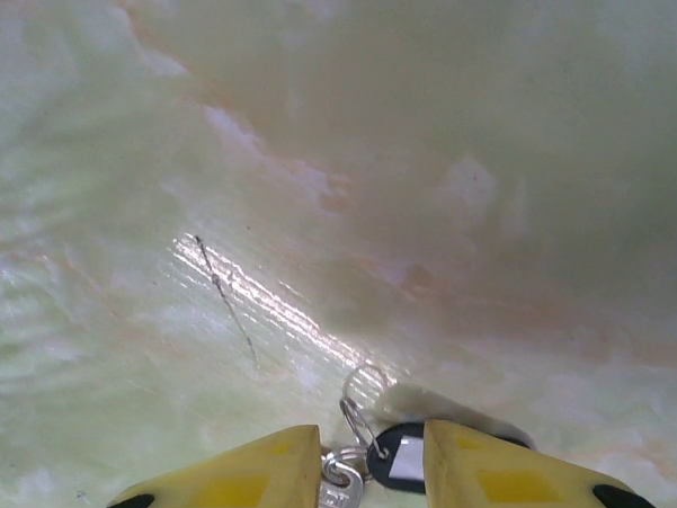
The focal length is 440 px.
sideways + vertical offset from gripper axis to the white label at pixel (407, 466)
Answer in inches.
0.4 inches right, then 1.0 inches down
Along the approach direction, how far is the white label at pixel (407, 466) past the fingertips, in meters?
around 0.017 meters
